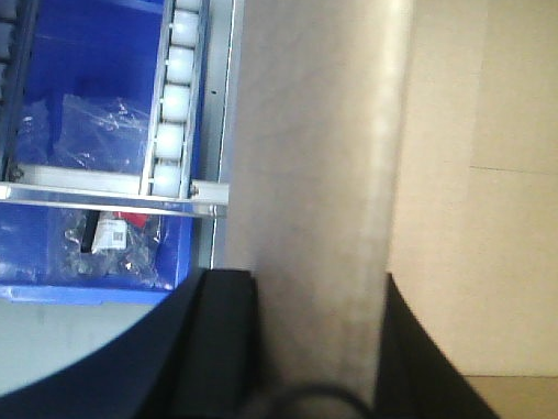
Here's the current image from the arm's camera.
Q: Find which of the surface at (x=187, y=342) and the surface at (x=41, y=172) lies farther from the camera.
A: surface at (x=41, y=172)
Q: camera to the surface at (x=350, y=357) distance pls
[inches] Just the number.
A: 3
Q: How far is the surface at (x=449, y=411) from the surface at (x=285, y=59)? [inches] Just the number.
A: 3
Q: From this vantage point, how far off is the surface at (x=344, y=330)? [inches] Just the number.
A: 3
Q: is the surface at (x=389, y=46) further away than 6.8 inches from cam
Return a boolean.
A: false
